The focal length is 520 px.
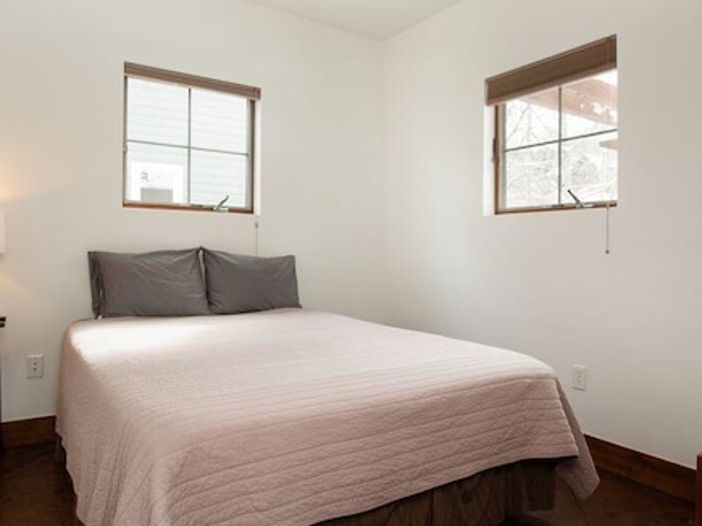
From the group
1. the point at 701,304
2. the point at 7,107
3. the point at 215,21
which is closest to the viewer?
the point at 701,304

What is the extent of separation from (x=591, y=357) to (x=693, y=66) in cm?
137

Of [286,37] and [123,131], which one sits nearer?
[123,131]

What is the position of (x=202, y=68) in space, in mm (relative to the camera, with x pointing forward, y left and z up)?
(3188, 909, 1198)

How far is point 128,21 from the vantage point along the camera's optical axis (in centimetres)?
295

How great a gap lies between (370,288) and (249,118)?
1.47 m

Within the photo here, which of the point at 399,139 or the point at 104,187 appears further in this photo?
the point at 399,139

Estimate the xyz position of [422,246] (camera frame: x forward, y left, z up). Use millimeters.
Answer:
(3560, -492, 120)

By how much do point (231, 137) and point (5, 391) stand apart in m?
1.88

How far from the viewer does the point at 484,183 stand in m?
3.07

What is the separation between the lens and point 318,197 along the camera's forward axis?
3630 millimetres

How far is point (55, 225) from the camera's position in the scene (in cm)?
279

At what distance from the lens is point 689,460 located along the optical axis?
6.96 ft

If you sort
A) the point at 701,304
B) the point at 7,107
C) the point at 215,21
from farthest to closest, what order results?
the point at 215,21
the point at 7,107
the point at 701,304

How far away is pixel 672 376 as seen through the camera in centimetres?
220

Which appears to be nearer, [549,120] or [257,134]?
[549,120]

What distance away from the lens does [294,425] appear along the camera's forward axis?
50.1 inches

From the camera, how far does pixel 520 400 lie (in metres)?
1.69

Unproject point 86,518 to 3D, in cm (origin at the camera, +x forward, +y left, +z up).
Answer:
(142, 69, -67)

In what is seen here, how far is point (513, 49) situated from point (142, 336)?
2433 mm

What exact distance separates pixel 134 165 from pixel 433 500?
2.49m

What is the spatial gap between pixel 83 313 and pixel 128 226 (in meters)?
0.53

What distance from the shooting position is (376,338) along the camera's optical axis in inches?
86.3
